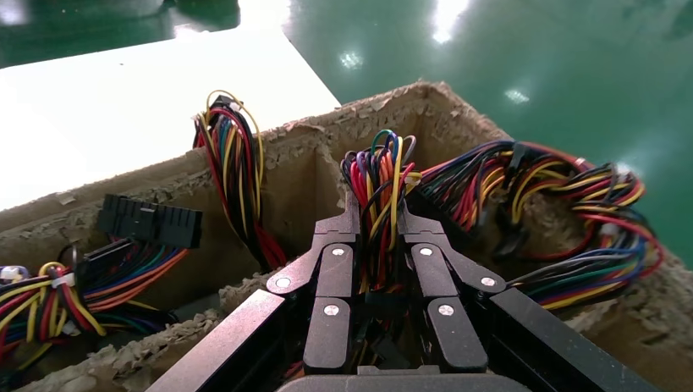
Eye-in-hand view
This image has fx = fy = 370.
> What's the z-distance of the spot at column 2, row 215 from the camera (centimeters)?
17.6 cm
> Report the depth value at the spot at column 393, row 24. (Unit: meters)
2.327 m
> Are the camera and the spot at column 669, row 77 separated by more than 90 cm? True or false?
true
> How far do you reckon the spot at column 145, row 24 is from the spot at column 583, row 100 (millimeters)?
2483 mm
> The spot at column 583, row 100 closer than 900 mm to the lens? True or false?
false
